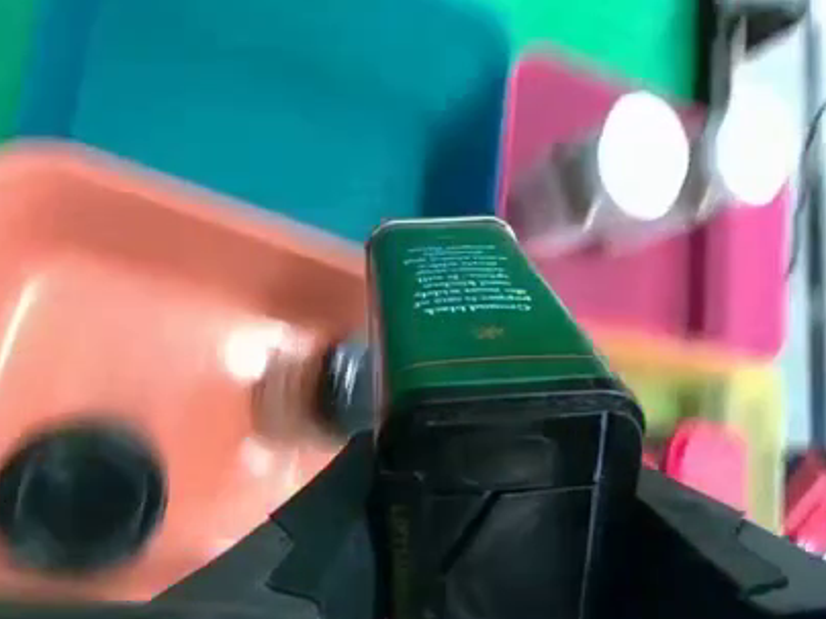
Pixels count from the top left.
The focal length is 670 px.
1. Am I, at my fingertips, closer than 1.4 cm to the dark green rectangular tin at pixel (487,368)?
no
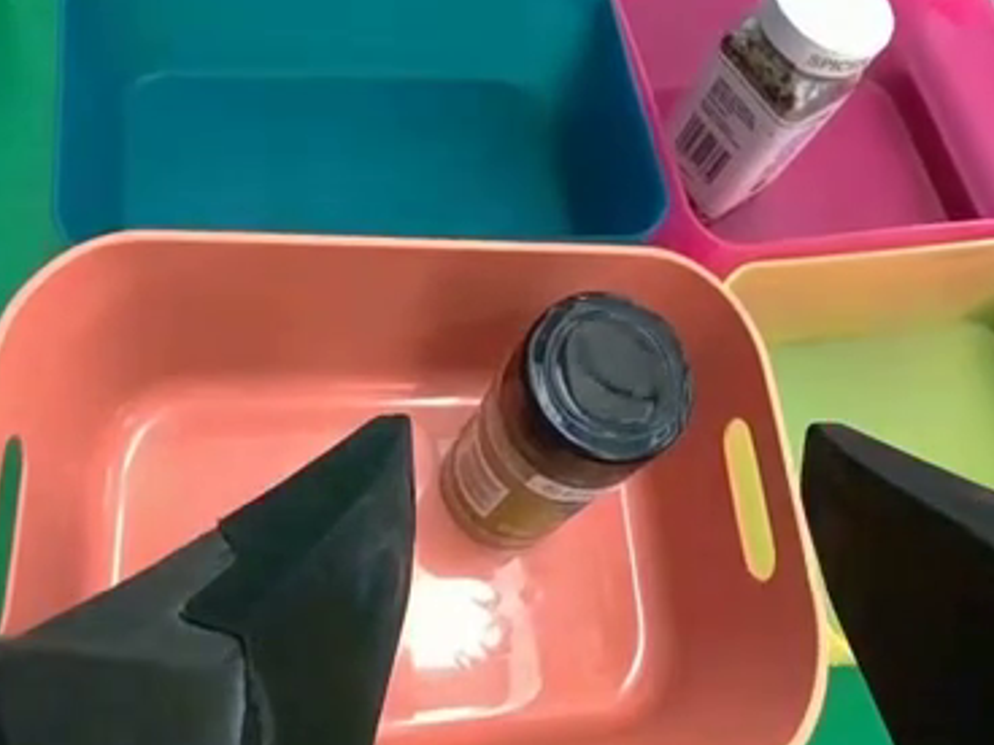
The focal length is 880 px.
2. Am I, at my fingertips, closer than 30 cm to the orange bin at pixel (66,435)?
yes
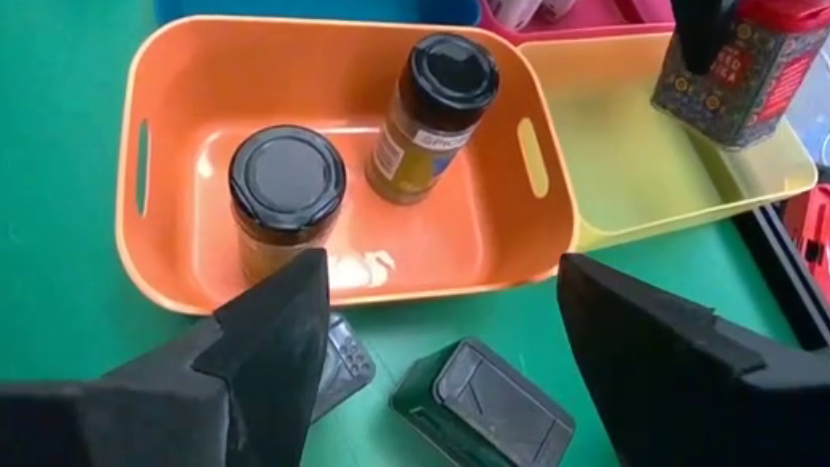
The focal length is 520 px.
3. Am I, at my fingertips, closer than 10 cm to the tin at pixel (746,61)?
no
